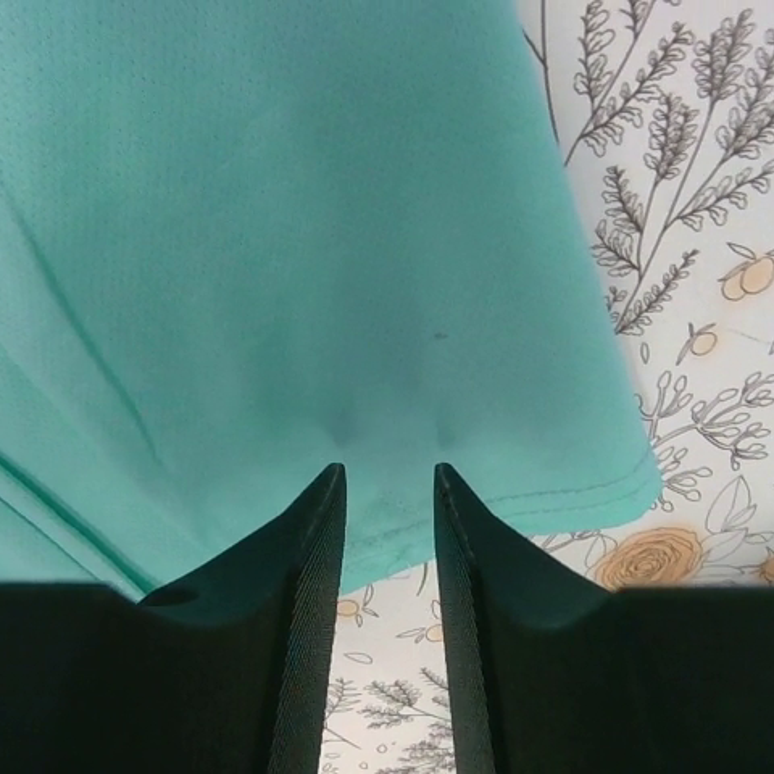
In the left-right direction, the teal cloth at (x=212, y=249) is displaced from the claw by 37 mm left.
Along where the gripper points, the separation between its tips and the teal cloth is 27 mm.
